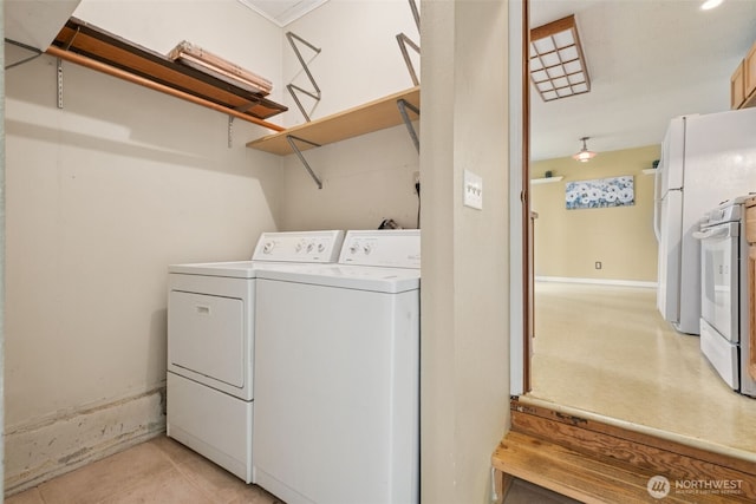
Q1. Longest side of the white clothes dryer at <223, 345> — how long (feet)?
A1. around 3.4 ft

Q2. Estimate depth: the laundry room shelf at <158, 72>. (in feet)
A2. 6.8 ft.

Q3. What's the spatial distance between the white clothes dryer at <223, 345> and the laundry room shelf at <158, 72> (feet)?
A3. About 4.6 ft.

